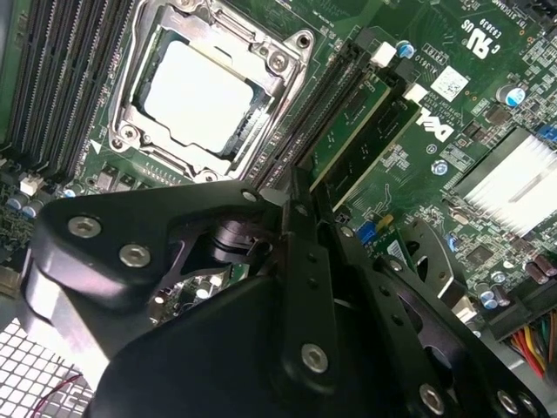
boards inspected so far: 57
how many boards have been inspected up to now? 57 boards have been inspected so far.
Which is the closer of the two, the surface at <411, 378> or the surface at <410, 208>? The surface at <411, 378>.
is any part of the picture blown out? yes, some shiny bits are very bright
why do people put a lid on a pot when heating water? the lid keeps heat and steam in, so the water boils faster.
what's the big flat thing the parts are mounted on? they're mounted on a green circuit board, which looks like a computer motherboard.
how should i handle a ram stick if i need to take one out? open the clips at the ends of its slot first, then lift it straight out by its edges.
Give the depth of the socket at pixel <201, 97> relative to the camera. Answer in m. 0.16 meters.
